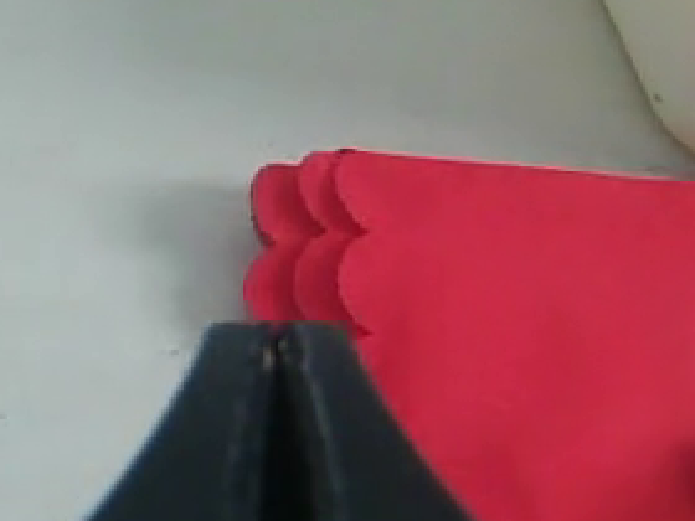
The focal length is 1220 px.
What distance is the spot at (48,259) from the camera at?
0.424m
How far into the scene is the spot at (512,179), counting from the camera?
0.438m
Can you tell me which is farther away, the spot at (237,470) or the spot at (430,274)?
the spot at (430,274)
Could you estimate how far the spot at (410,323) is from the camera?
0.402m
